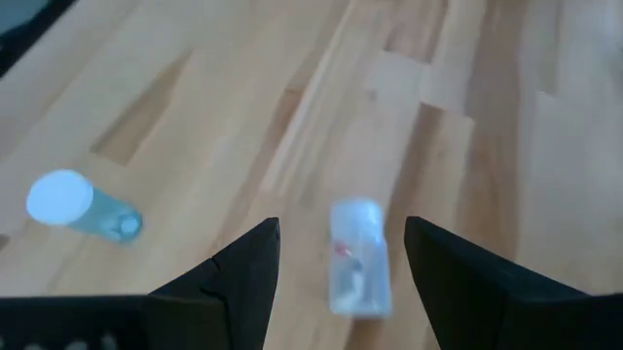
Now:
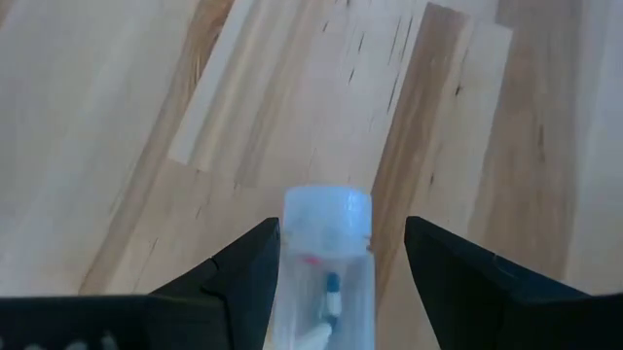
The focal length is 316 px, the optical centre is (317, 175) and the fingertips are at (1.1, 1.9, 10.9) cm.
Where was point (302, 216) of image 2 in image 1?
[338, 222]
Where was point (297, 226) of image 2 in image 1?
[335, 229]
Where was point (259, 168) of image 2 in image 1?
[316, 196]
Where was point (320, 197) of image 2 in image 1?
[349, 209]
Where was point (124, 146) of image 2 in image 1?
[232, 181]
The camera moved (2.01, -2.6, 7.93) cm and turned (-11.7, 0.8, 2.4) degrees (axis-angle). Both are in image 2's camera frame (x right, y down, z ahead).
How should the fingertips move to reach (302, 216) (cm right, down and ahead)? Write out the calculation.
In image 1: (338, 222)
Lens distortion: small
Without the rotation = (338, 222) rotated by (11.7, -0.8, -2.4) degrees = (334, 156)
Disparity in y = 156 - 216 = -60 px
Pixels from centre = 156 - 175 = -19 px
Depth = (focal length * move down - pixels from centre * move ahead) / disparity = (316 * (-2.6) - (-19) * 7.93) / (-60) = (-821.6 - (-150.67)) / (-60) = -670.93 / (-60) = 11.2 cm
Right of the camera = (x - centre x) * depth / focal length = (302 - 317) * 11.2 / 316 = -0.5 cm
Down from the camera = (y - centre y) * depth / focal length = (216 - 175) * 11.2 / 316 = 1.5 cm
From the fingertips = (right, down, depth) - fingertips = (-0.5, 1.5, 11.2) - (1.1, 1.9, 10.9) = (-1.6, -0.4, 0.3) cm
Between the fingers? yes
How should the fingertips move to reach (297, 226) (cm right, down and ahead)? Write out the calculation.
In image 1: (335, 229)
Lens distortion: small
Without the rotation = (335, 229) rotated by (11.7, -0.8, -2.4) degrees = (331, 163)
Disparity in y = 163 - 226 = -63 px
Pixels from centre = 163 - 175 = -12 px
Depth = (focal length * move down - pixels from centre * move ahead) / disparity = (316 * (-2.6) - (-12) * 7.93) / (-63) = (-821.6 - (-95.16)) / (-63) = -726.44 / (-63) = 11.5 cm
Right of the camera = (x - centre x) * depth / focal length = (297 - 317) * 11.5 / 316 = -0.7 cm
Down from the camera = (y - centre y) * depth / focal length = (226 - 175) * 11.5 / 316 = 1.9 cm
From the fingertips = (right, down, depth) - fingertips = (-0.7, 1.9, 11.5) - (1.1, 1.9, 10.9) = (-1.8, 0.0, 0.6) cm
Between the fingers? maybe
